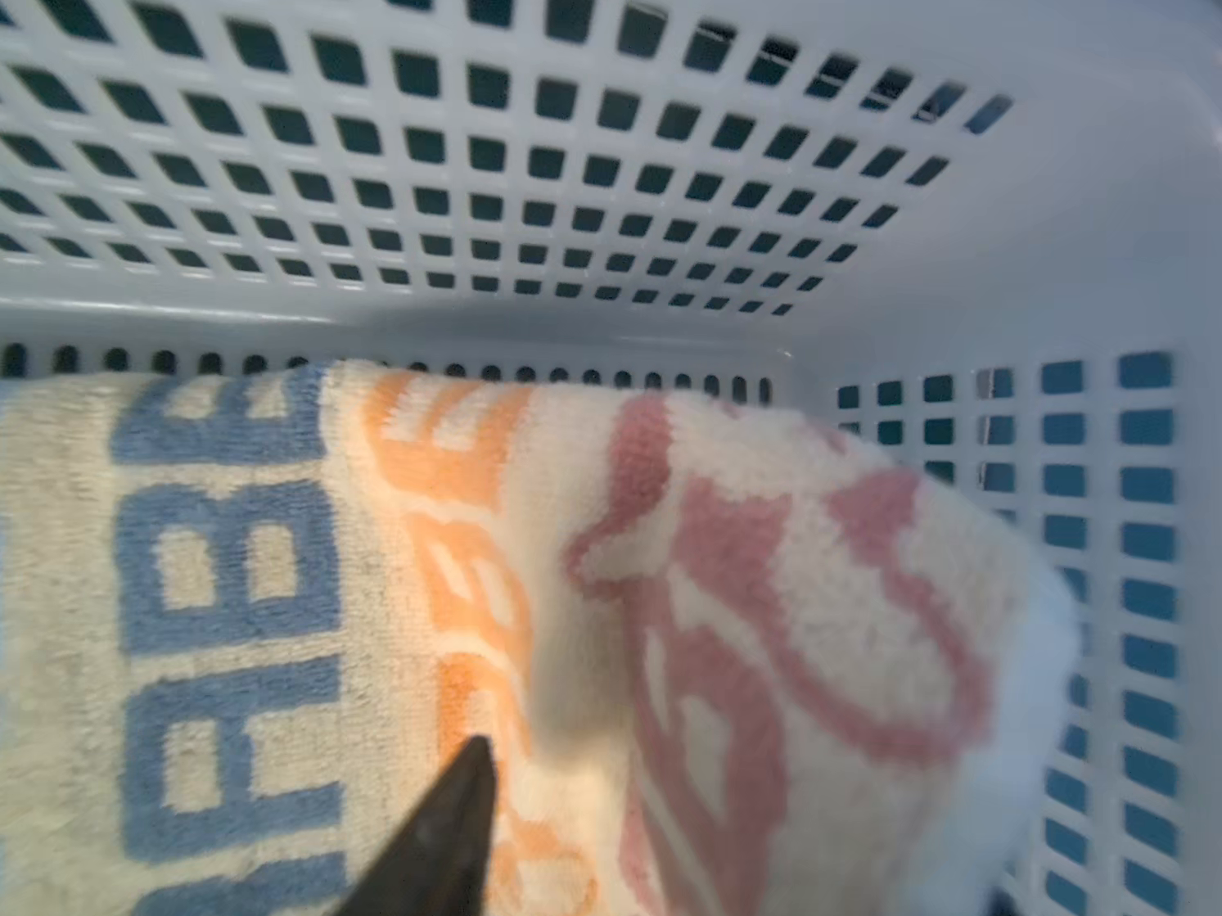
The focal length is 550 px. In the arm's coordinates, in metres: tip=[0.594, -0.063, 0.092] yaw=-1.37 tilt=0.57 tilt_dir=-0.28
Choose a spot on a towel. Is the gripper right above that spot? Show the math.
Towel: at (201, 600)
Spot straight below the gripper: (583, 672)
Offset right in the picture ~ -0.080 m
Offset up in the picture ~ 0.021 m
Picture right, in the arm's axes = (cos(yaw), sin(yaw)) = (cos(-1.37), sin(-1.37)) = (0.199, -0.980)
Picture up, in the arm's axes = (-sin(yaw), cos(yaw)) = (0.980, 0.199)
Move = offset right * picture right + offset up * picture up = -0.080 * (0.199, -0.980) + 0.021 * (0.980, 0.199) = (0.005, 0.083) m
Goal = tip + move = (0.594, -0.063) + (0.005, 0.083) = (0.599, 0.020) m
Length of the move = sqrt(0.005**2 + 0.083**2) = 0.083 m
Lined up (within 0.02 m)? 0.083 >= 0.02, so no
